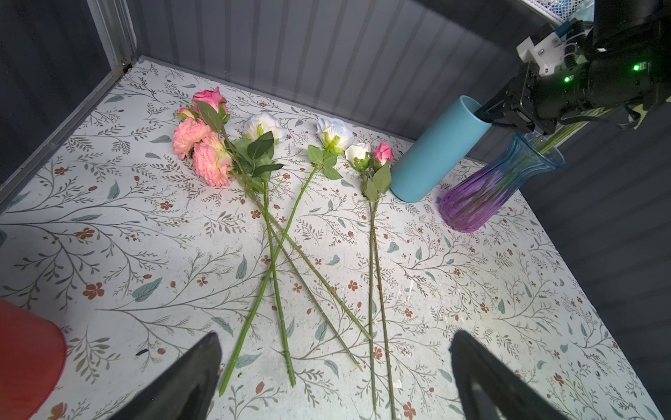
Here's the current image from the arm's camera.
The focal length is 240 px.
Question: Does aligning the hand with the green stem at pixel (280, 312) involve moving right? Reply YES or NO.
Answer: NO

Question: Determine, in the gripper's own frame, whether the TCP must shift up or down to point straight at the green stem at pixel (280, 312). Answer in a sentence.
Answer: You'd move down.

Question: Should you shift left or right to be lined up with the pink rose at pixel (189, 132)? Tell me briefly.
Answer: From what I can see, left.

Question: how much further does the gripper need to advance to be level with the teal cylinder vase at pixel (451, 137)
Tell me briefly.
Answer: Still 38.1 cm.

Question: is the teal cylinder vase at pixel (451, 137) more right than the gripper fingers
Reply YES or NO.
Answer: YES

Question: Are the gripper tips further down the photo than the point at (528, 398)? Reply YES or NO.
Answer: NO.

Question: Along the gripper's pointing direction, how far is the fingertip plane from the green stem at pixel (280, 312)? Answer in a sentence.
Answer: I'd say 16.4 cm.

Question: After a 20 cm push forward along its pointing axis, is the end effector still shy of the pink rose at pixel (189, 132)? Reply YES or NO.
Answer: YES

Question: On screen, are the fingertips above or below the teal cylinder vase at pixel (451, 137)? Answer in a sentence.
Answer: In the picture, the fingertips are below the teal cylinder vase at pixel (451, 137).

